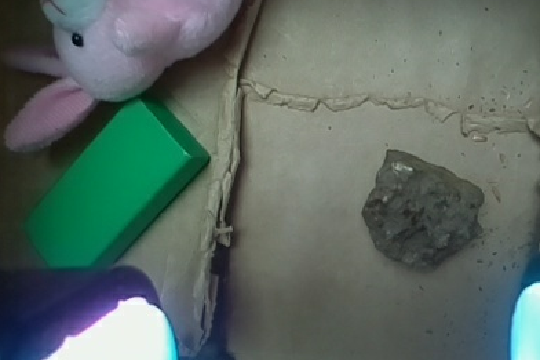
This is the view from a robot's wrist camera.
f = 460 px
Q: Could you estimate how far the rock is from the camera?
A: about 14cm
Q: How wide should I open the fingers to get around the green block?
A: about 3cm
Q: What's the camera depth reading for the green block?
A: about 14cm
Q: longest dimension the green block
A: about 7cm
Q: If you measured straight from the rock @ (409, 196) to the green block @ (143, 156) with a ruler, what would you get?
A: about 9cm
